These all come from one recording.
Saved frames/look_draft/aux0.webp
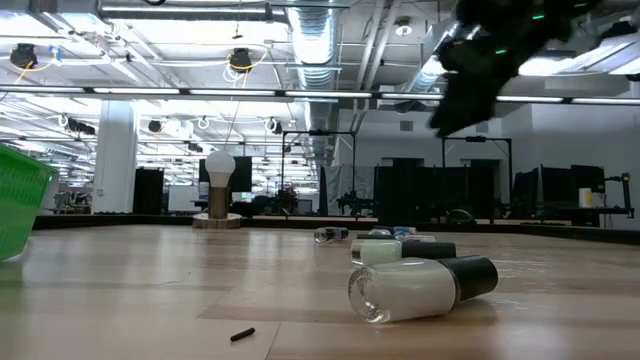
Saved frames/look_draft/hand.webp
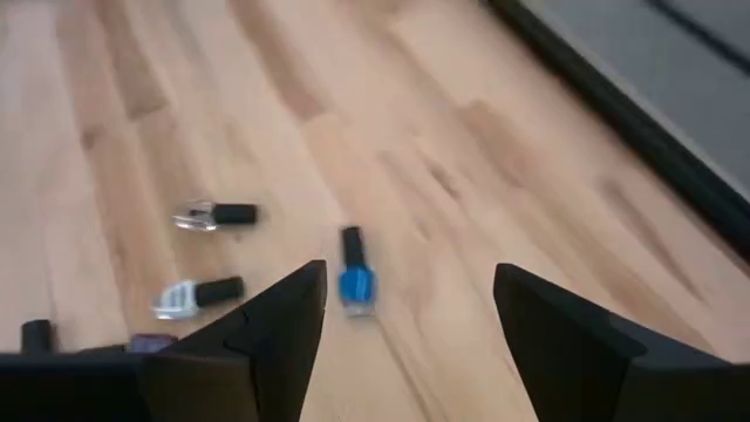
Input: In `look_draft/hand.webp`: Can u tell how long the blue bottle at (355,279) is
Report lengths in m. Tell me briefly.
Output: The span of the blue bottle at (355,279) along its longest direction is 0.06m.
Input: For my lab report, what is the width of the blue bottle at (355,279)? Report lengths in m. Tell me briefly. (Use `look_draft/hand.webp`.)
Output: The blue bottle at (355,279) measures 0.02m across.
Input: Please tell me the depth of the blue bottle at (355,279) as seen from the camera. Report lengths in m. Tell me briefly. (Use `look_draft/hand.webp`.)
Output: The blue bottle at (355,279) sits 0.26m from the camera.
